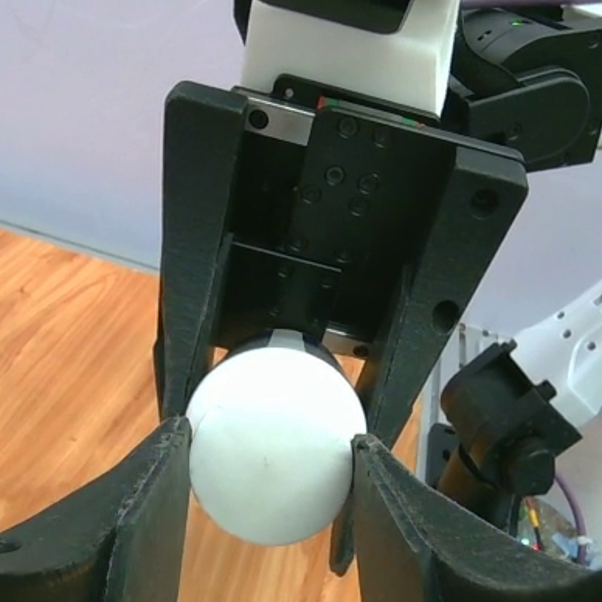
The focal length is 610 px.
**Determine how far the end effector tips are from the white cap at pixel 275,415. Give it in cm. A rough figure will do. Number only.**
1

